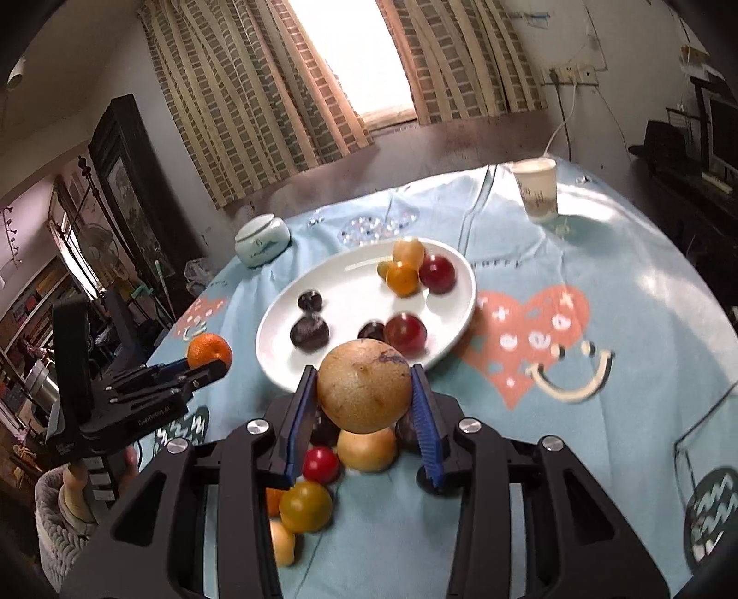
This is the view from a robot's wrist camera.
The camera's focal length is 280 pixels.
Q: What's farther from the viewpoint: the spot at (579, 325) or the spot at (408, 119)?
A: The spot at (408, 119)
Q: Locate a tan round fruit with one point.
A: (365, 386)
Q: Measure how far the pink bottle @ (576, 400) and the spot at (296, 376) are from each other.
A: The camera can't see the pink bottle from here.
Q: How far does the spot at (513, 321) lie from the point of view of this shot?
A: Approx. 24.6 centimetres
